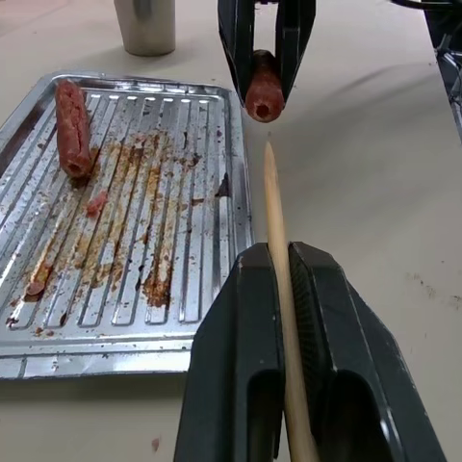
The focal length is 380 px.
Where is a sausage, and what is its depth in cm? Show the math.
Position in the image: (264, 96)
Opposite edges: (249, 86), (281, 86)
Apparent size = 281 - 249 = 32 px
Actual size ≈ 1.4 cm
Distance = focal length × actual size / apparent size = 380 × 1.4 / 32 = 16.6 cm
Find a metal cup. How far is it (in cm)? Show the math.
Position in the image: (146, 21)
Opposite edges: (119, 27), (174, 27)
Apparent size = 174 - 119 = 55 px
Actual size ≈ 5.0 cm
Distance = focal length × actual size / apparent size = 380 × 5.0 / 55 = 34.5 cm
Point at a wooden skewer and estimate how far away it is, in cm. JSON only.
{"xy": [302, 447], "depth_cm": 6.4}
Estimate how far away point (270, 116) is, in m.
0.172
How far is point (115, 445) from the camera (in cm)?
12.0
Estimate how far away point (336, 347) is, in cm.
6.1
